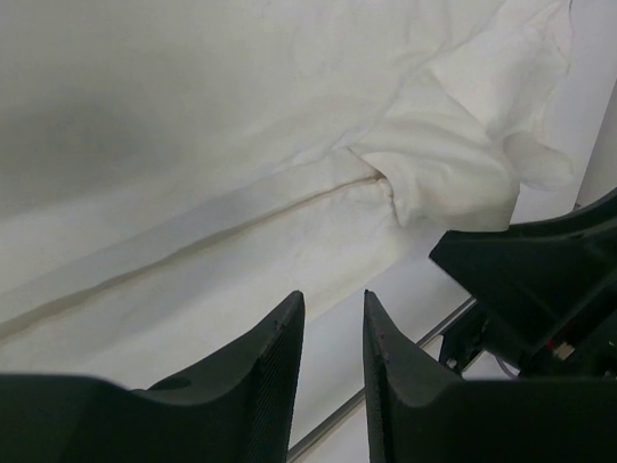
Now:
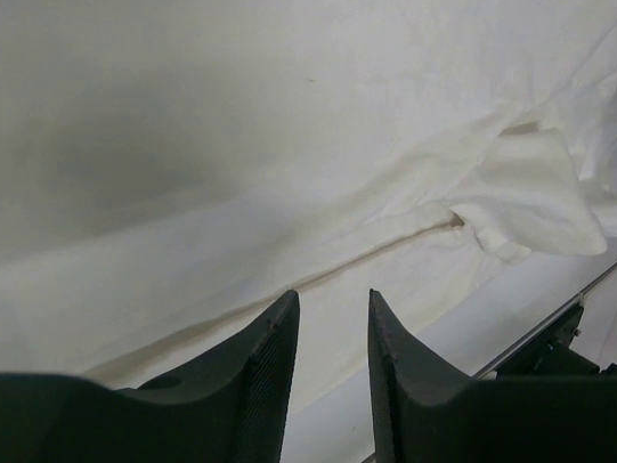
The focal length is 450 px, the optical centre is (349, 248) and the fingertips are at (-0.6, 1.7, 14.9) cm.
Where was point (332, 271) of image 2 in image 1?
[239, 230]
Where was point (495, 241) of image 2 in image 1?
[414, 203]
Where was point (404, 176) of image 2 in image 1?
[314, 119]
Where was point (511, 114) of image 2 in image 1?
[428, 53]
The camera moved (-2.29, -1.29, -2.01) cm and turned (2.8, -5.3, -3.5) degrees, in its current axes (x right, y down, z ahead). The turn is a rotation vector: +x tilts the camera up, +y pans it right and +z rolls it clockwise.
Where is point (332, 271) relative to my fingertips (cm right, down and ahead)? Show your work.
Same point in image 1: (239, 230)
Lens distortion: small
Corrected for the turn = (239, 230) rotated by (-2.8, 5.3, 3.5) degrees = (283, 247)
Parallax in x = 283 - 332 = -49 px
Pixels from centre = 283 - 349 = -66 px
Depth = (focal length * move right - pixels from centre * move ahead) / parallax = (450 * (-2.29) - (-66) * (-2.01)) / (-49) = (-1030.5 - 132.66) / (-49) = -1163.16 / (-49) = 23.7 cm
Right of the camera = (x - centre x) * depth / focal length = (332 - 349) * 23.7 / 450 = -0.9 cm
Down from the camera = (y - centre y) * depth / focal length = (271 - 248) * 23.7 / 450 = 1.2 cm
From the fingertips = (right, down, depth) - fingertips = (-0.9, 1.2, 23.7) - (-0.6, 1.7, 14.9) = (-0.3, -0.5, 8.8) cm
If I closed now, would that point be between the fingertips? no
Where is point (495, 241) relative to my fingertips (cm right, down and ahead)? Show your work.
Same point in image 1: (414, 203)
Lens distortion: too large to triangulate
Depth by eye ≈ 32.7 cm
Right of the camera = (x - centre x) * depth / focal length = (495 - 349) * 32.7 / 450 = 10.6 cm
Down from the camera = (y - centre y) * depth / focal length = (241 - 248) * 32.7 / 450 = -0.5 cm
From the fingertips = (right, down, depth) - fingertips = (10.6, -0.5, 32.7) - (-0.6, 1.7, 14.9) = (11.2, -2.2, 17.8) cm
If I closed now, would that point be between the fingertips? no
